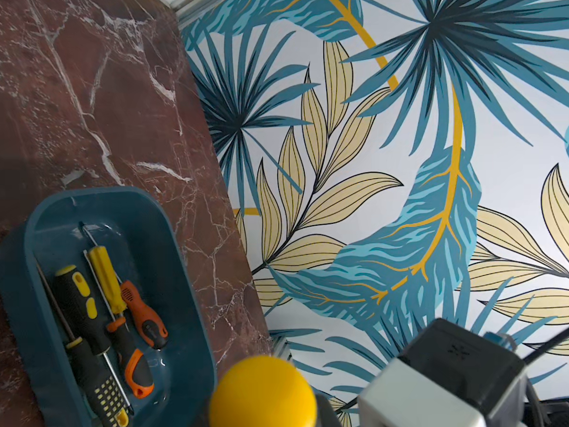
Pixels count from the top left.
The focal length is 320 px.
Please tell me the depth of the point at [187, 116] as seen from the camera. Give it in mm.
608 millimeters from the camera.
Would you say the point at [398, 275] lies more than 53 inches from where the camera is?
no
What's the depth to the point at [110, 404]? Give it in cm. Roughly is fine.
Close to 27 centimeters.
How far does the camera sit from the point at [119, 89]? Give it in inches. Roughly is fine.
The point at [119, 89] sits about 17 inches away.
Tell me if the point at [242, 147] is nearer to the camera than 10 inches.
no
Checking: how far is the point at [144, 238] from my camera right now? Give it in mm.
362 millimeters, roughly.
